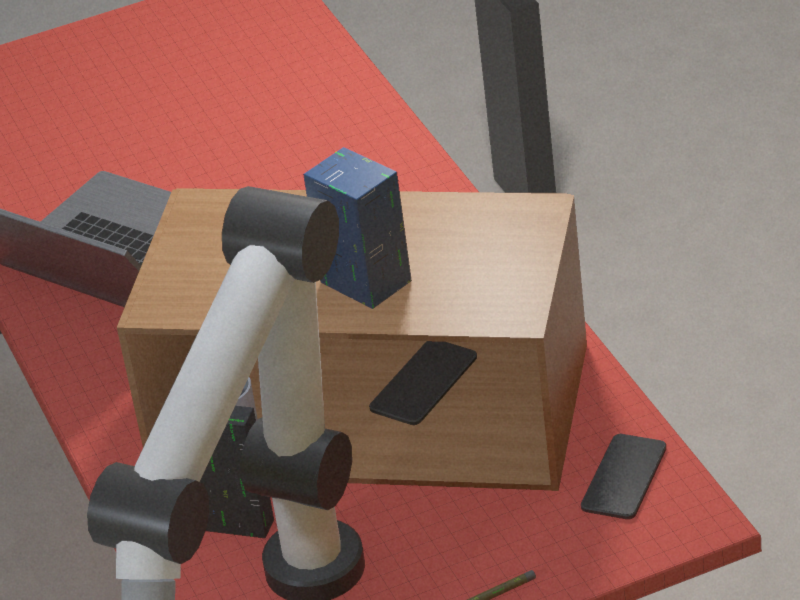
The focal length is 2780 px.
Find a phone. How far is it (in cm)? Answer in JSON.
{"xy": [423, 382], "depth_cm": 354.8}
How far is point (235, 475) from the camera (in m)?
3.318
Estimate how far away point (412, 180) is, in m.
3.936
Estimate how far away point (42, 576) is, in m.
4.379
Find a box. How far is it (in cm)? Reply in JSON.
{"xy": [363, 226], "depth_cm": 324.6}
